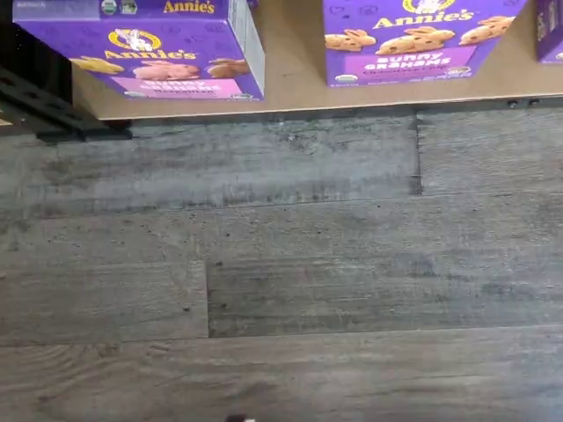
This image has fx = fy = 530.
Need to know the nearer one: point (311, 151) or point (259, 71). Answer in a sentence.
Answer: Checking point (311, 151) against point (259, 71), the one with less depth is point (259, 71).
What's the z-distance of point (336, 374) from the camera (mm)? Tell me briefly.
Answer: The photo places point (336, 374) at a depth of 564 mm.
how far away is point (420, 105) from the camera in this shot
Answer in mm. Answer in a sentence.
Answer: From where the picture was taken, point (420, 105) is about 578 mm away.
